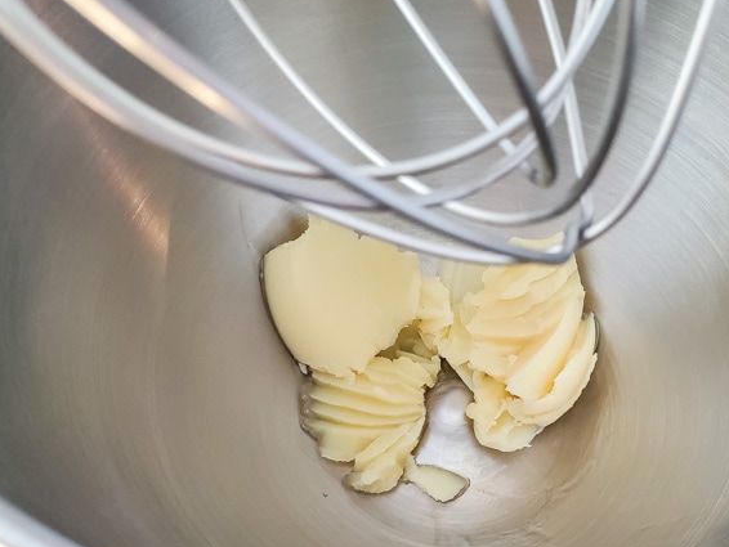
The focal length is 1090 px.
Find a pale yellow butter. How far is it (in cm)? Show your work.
Location: (410, 339)
Edges: (278, 331), (593, 367)
Apparent span = sqrt((593 - 278)**2 + (367 - 331)**2) = 317 px
Actual span ~ 9.5 cm
Depth = focal length * actual span / apparent span = 1090 * 9.5 / 317 = 32.7 cm
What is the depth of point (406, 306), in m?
0.334
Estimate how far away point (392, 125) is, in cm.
34.4
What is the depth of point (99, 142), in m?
0.287
